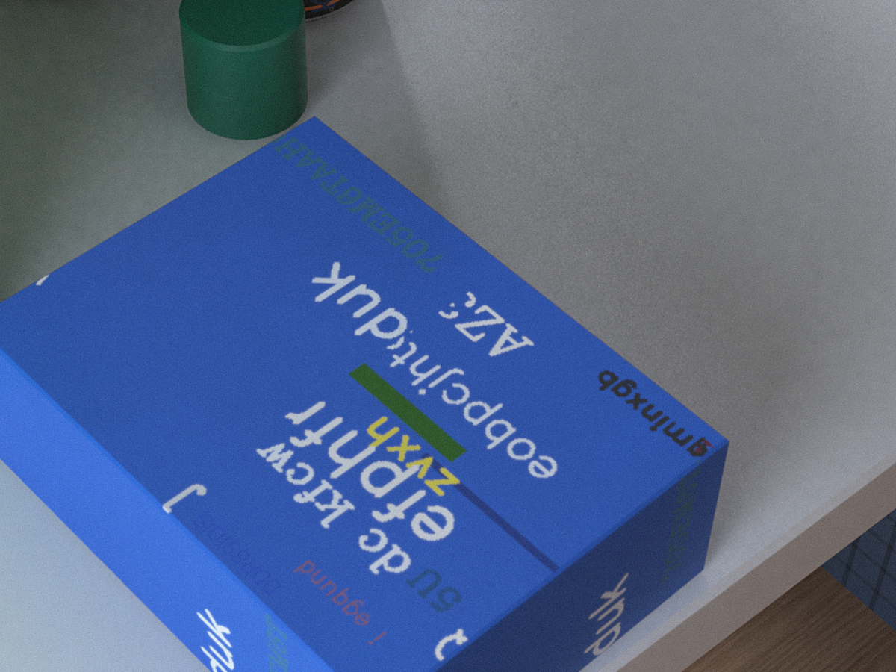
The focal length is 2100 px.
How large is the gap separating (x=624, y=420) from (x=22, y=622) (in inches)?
6.01

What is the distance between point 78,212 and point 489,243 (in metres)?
0.117

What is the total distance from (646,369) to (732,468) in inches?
1.52

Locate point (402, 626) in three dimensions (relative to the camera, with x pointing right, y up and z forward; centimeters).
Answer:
(-1.0, -6.1, 44.3)

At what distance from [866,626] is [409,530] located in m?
0.878

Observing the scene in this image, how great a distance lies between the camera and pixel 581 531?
0.460 m

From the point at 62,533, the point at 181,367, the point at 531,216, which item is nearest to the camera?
the point at 181,367

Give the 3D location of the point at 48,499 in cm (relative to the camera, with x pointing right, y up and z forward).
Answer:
(-9.9, -4.1, 52.1)

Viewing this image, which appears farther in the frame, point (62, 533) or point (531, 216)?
point (531, 216)

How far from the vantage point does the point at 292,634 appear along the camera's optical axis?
1.447ft

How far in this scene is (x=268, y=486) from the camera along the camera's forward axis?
466mm

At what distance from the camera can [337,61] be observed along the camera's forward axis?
64.0 centimetres

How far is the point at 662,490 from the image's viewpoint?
1.538ft

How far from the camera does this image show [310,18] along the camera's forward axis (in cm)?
64.5

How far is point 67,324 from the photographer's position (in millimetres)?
496

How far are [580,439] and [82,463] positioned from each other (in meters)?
0.116

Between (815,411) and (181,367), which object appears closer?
(181,367)

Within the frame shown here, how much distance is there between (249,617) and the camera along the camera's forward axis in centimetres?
45.5

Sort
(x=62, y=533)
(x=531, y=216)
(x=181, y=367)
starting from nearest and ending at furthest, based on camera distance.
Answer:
(x=181, y=367)
(x=62, y=533)
(x=531, y=216)

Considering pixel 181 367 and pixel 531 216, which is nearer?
pixel 181 367

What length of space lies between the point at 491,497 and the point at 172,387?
0.261 feet

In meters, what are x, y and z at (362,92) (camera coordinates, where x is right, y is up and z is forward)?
(-0.026, 0.073, 0.631)

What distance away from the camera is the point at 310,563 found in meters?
0.453
